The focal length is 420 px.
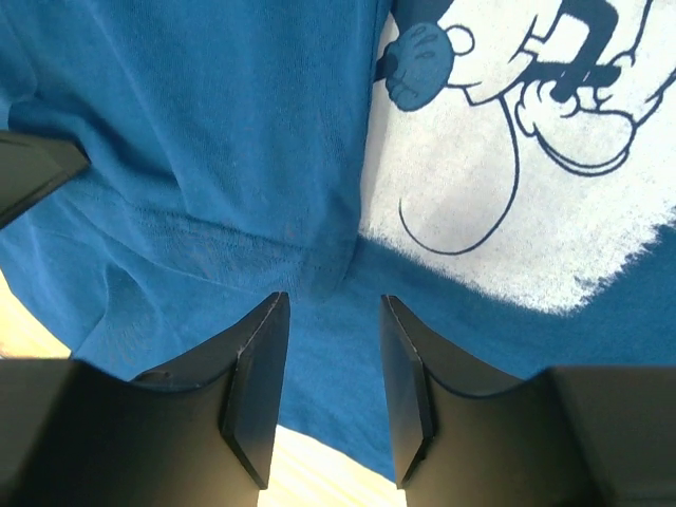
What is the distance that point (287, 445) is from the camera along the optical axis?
236mm

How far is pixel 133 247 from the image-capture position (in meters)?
0.198

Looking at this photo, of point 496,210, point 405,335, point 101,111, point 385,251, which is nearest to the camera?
point 405,335

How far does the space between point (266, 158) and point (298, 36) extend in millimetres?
44

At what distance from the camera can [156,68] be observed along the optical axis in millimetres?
156

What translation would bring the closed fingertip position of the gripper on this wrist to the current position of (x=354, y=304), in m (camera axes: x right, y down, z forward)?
(0.009, 0.004, 0.025)

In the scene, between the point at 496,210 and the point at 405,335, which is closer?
the point at 405,335

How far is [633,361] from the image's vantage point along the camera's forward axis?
135 millimetres

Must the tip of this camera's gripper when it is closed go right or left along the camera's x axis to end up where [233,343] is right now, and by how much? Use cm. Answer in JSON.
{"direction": "left", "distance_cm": 2.1}

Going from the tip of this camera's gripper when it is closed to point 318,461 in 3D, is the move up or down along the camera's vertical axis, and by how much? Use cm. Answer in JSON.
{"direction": "down", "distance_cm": 9.8}

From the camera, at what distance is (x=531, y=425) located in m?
0.038

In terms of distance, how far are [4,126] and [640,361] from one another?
0.301 m

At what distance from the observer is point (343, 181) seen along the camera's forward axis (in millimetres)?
148

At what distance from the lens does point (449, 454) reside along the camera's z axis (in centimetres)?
6.2

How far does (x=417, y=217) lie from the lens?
0.480ft

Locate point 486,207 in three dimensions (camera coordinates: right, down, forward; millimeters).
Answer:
(48, -15, 135)

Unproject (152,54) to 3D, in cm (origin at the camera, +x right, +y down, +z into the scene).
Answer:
(-7.1, -7.5, 15.5)

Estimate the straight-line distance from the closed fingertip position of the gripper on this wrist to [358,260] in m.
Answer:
0.023

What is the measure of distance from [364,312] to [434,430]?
11.3 centimetres

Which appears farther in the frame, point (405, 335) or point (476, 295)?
point (476, 295)

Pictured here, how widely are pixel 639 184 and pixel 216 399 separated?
123mm

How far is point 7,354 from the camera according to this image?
0.348 meters

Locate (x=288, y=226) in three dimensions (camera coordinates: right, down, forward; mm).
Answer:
(-20, -11, 165)

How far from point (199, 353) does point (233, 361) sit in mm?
11

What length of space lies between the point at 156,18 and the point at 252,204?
2.99 inches

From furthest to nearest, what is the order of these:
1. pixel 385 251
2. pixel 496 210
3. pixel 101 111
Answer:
pixel 101 111, pixel 385 251, pixel 496 210

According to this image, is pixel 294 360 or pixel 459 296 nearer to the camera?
pixel 459 296
